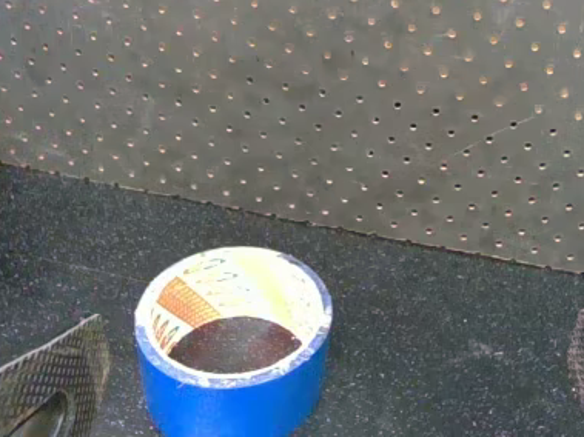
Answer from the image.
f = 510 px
TCP approach distance the blue tape roll near x=233, y=399 = 5.9 centimeters
the blue tape roll near x=233, y=399 L-R distance from jaws = 4.5 centimeters left
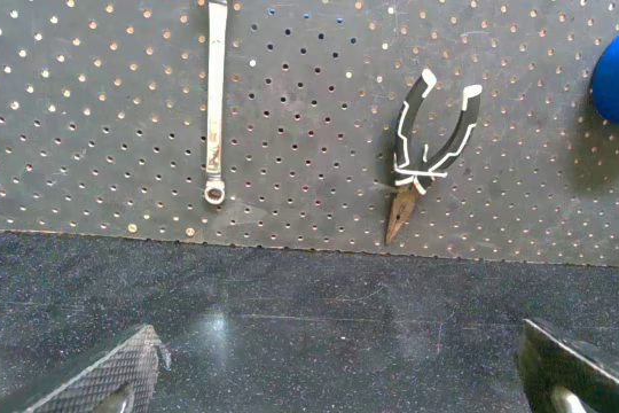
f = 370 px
TCP approach distance the wrench near x=214, y=103 = 22.7 centimeters
the wrench near x=214, y=103 L-R distance from jaws = 10.6 centimeters left
